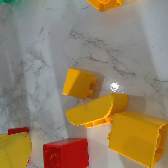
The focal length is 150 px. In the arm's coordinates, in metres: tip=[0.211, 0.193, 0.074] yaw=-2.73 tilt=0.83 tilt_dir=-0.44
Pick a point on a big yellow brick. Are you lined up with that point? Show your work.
Big yellow brick: at (139, 137)
Where the gripper would land if lowered straight down: (127, 134)
Gap right in the image ≈ 0.010 m
Gap up in the image ≈ -0.002 m
Image right, in the arm's axes = (cos(yaw), sin(yaw)) = (cos(-2.73), sin(-2.73)) = (-0.916, -0.400)
Image up, in the arm's axes = (-sin(yaw), cos(yaw)) = (0.400, -0.916)
Move = gap right × image right + gap up × image up = 0.010 × (-0.916, -0.400) + (-0.002) × (0.400, -0.916) = (-0.010, -0.002) m
New position = tip + move = (0.211, 0.193) + (-0.010, -0.002) = (0.201, 0.191) m
Distance to move = √((-0.010)² + (-0.002)²) = 0.010 m
Lined up (within 0.02 m)? 0.010 < 0.02, so yes
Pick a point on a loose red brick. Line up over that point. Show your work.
Loose red brick: at (65, 155)
Where the gripper would land if lowered straight down: (127, 134)
Gap right in the image ≈ -0.068 m
Gap up in the image ≈ -0.027 m
Image right, in the arm's axes = (cos(yaw), sin(yaw)) = (cos(-2.73), sin(-2.73)) = (-0.916, -0.400)
Image up, in the arm's axes = (-sin(yaw), cos(yaw)) = (0.400, -0.916)
Move = gap right × image right + gap up × image up = -0.068 × (-0.916, -0.400) + (-0.027) × (0.400, -0.916) = (0.051, 0.052) m
New position = tip + move = (0.211, 0.193) + (0.051, 0.052) = (0.262, 0.245) m
Distance to move = √(0.051² + 0.052²) = 0.073 m
Lined up to begin with (within 0.02 m)? 0.073 ≥ 0.02, so no
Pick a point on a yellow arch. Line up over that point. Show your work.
Yellow arch: at (95, 111)
Where the gripper would land if lowered straight down: (127, 134)
Gap right in the image ≈ -0.032 m
Gap up in the image ≈ 0.017 m
Image right, in the arm's axes = (cos(yaw), sin(yaw)) = (cos(-2.73), sin(-2.73)) = (-0.916, -0.400)
Image up, in the arm's axes = (-sin(yaw), cos(yaw)) = (0.400, -0.916)
Move = gap right × image right + gap up × image up = -0.032 × (-0.916, -0.400) + 0.017 × (0.400, -0.916) = (0.036, -0.003) m
New position = tip + move = (0.211, 0.193) + (0.036, -0.003) = (0.247, 0.190) m
Distance to move = √(0.036² + (-0.003)²) = 0.036 m
Lined up to begin with (within 0.02 m)? 0.036 ≥ 0.02, so no
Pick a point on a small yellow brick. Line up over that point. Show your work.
Small yellow brick: at (78, 83)
Where the gripper would land if lowered straight down: (127, 134)
Gap right in the image ≈ -0.064 m
Gap up in the image ≈ 0.048 m
Image right, in the arm's axes = (cos(yaw), sin(yaw)) = (cos(-2.73), sin(-2.73)) = (-0.916, -0.400)
Image up, in the arm's axes = (-sin(yaw), cos(yaw)) = (0.400, -0.916)
Move = gap right × image right + gap up × image up = -0.064 × (-0.916, -0.400) + 0.048 × (0.400, -0.916) = (0.078, -0.018) m
New position = tip + move = (0.211, 0.193) + (0.078, -0.018) = (0.289, 0.175) m
Distance to move = √(0.078² + (-0.018)²) = 0.080 m
Lined up to begin with (within 0.02 m)? 0.080 ≥ 0.02, so no
